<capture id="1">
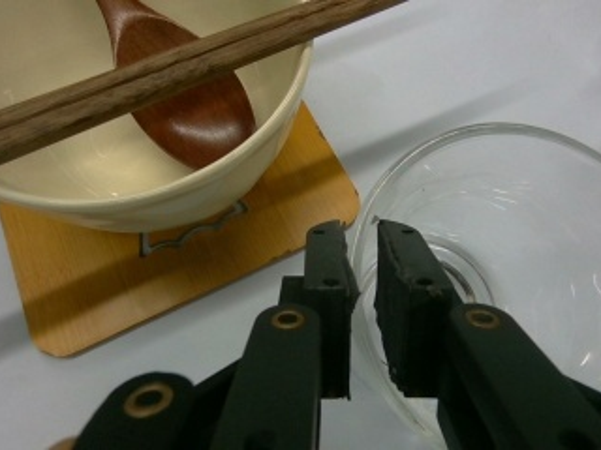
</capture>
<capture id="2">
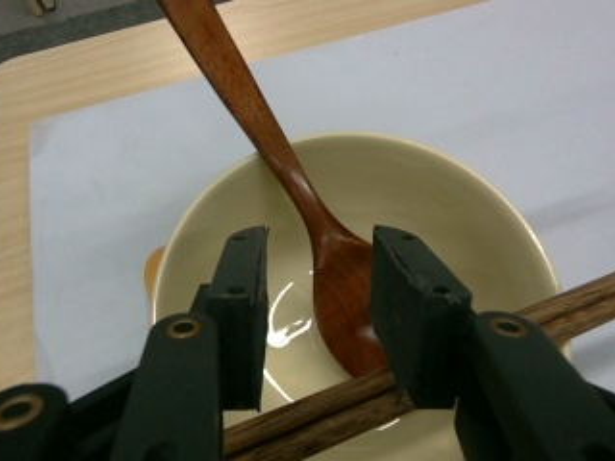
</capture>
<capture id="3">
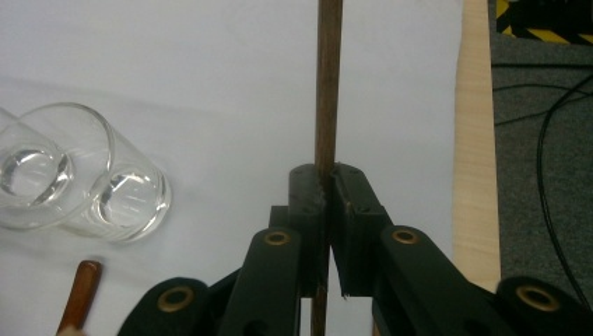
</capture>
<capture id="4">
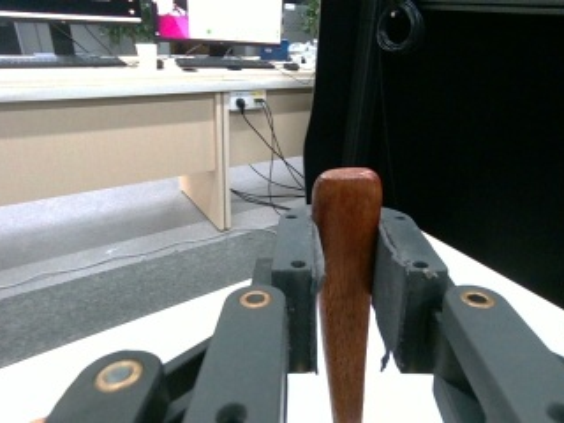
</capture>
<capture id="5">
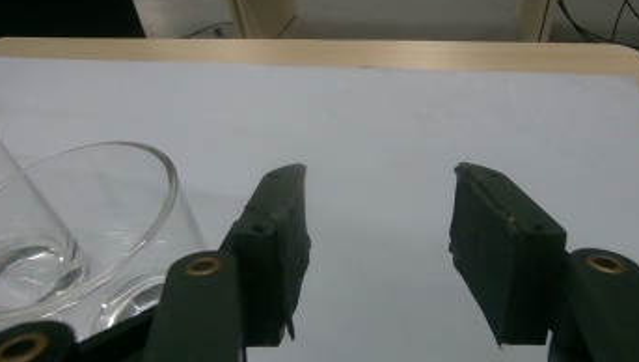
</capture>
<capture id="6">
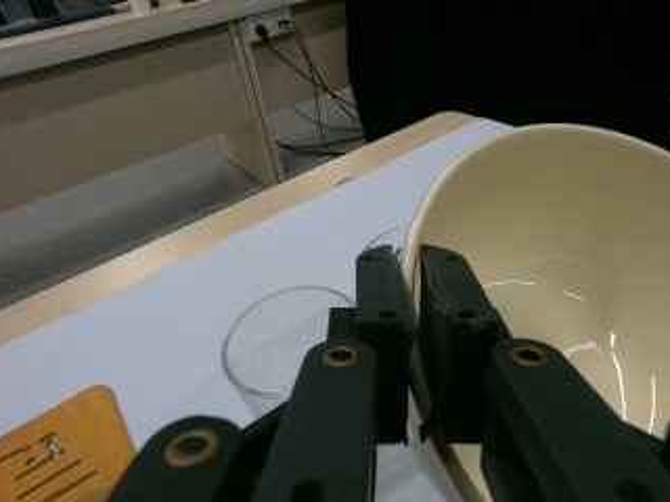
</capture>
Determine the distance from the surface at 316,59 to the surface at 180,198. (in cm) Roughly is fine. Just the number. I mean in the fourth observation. 120
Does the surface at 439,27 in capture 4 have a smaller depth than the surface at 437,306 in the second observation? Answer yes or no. no
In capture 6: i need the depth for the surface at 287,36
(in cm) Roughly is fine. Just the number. 166
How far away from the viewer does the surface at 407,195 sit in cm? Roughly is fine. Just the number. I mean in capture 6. 49
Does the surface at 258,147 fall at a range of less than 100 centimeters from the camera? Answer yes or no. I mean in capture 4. no
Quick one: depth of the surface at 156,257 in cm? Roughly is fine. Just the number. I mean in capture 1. 17
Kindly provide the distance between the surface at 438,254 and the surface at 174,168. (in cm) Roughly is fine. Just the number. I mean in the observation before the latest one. 13
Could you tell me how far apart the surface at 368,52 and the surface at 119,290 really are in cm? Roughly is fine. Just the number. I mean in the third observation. 28
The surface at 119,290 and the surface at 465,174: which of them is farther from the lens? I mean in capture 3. surface at 465,174
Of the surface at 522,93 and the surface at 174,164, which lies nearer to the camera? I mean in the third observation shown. surface at 174,164
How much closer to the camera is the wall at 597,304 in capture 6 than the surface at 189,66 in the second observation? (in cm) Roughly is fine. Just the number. 14
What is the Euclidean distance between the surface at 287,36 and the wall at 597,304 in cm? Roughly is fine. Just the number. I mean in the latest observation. 173
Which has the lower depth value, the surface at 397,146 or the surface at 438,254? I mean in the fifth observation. surface at 438,254
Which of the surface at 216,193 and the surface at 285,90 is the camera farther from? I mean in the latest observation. surface at 216,193
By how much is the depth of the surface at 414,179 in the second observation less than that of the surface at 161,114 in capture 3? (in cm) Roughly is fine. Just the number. 11
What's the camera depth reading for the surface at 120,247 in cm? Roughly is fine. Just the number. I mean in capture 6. 184
